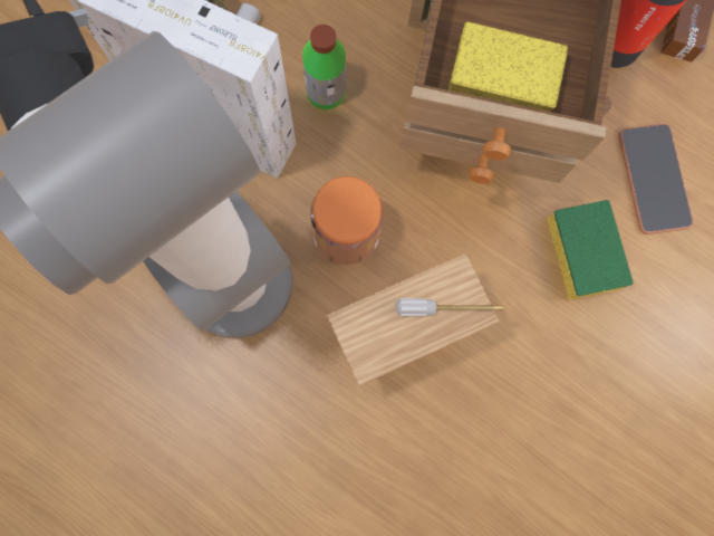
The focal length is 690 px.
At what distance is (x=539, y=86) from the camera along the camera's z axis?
71.0 centimetres

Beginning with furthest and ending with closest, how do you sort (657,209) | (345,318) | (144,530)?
(657,209) > (144,530) > (345,318)

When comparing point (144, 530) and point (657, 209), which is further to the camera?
point (657, 209)

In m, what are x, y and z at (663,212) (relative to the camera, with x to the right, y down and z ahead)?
(0.399, -0.072, 0.904)

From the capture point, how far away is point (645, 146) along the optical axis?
0.921 meters

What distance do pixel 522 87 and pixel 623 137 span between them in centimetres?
28.3

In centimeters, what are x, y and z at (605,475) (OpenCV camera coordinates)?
(30.2, 25.2, 84.6)

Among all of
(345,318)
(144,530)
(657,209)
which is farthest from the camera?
(657,209)

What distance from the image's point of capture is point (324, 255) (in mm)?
878

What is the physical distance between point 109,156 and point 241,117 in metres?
0.382

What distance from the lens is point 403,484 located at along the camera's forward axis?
83.8 centimetres

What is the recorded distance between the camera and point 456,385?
863 mm

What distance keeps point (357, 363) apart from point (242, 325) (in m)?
0.171

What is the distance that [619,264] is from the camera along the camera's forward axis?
86.1 centimetres

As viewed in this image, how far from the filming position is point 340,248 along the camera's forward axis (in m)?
0.795

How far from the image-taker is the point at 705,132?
3.070 feet

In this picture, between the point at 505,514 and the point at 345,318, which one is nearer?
the point at 345,318

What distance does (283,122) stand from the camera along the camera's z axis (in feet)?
2.662

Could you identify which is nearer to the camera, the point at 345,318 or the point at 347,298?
the point at 345,318

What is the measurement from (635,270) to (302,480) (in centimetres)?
49.8

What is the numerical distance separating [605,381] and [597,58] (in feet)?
1.287

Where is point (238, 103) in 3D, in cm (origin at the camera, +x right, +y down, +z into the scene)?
(-12.1, -16.8, 70.7)

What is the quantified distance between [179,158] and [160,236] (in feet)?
0.174
